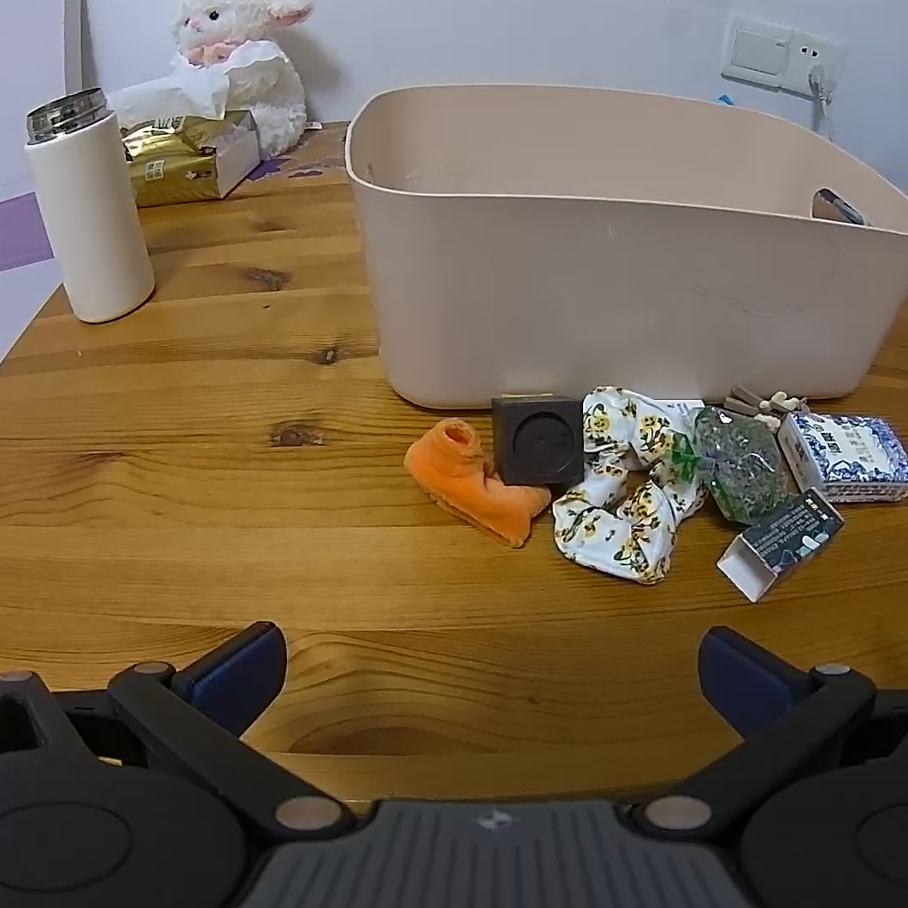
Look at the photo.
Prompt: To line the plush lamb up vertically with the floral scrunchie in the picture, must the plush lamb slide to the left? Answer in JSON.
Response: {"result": "no"}

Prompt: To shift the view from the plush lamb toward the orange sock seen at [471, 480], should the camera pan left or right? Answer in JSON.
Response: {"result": "right"}

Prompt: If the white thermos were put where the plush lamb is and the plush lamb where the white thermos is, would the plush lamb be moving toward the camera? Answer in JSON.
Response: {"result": "yes"}

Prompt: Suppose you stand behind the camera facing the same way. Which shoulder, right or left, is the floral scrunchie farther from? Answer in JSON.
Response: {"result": "left"}

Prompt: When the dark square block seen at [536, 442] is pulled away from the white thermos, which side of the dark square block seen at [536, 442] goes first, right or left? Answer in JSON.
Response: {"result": "right"}

